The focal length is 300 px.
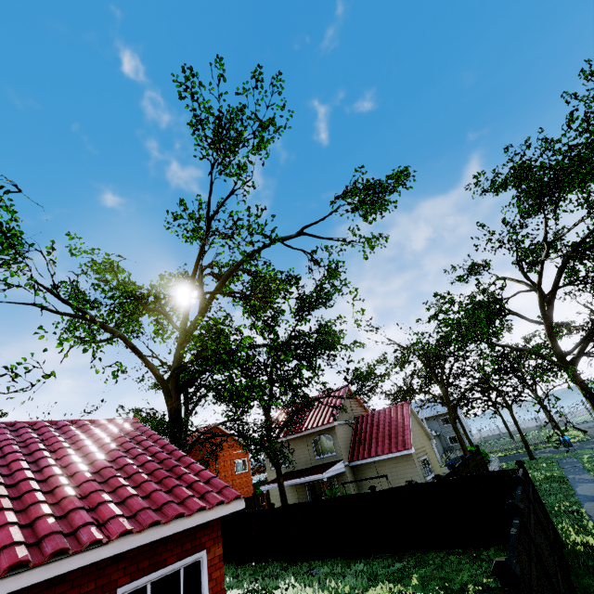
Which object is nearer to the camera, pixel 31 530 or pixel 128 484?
pixel 31 530

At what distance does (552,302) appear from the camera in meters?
14.1

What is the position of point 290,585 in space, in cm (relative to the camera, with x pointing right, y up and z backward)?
(-24, -1148, -1184)

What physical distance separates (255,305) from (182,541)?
15200 millimetres

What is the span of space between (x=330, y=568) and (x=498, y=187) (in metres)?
42.1

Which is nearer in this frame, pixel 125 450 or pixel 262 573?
pixel 125 450

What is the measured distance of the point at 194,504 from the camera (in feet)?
22.1

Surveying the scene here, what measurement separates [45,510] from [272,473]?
24.3m

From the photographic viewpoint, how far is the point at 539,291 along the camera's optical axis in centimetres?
1358

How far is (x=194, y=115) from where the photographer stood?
50.8 feet

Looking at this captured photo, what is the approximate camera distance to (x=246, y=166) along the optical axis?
15.5 meters

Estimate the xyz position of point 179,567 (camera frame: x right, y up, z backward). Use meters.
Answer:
(-2.56, -5.89, -6.47)

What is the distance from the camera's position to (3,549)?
450 centimetres

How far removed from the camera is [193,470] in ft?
27.8

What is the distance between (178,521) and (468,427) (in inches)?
2517

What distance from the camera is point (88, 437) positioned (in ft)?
29.9

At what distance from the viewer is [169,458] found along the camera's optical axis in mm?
8734

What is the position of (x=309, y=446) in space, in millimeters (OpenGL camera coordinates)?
(1061, -12688, -25141)

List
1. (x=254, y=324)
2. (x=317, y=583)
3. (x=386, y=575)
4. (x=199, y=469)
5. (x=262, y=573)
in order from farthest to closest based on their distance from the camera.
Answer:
(x=254, y=324) → (x=262, y=573) → (x=317, y=583) → (x=386, y=575) → (x=199, y=469)

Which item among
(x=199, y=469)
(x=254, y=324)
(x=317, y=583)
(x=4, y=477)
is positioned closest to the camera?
(x=4, y=477)

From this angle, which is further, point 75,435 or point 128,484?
point 75,435

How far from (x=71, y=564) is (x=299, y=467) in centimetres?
2310

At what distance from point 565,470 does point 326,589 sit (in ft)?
65.4
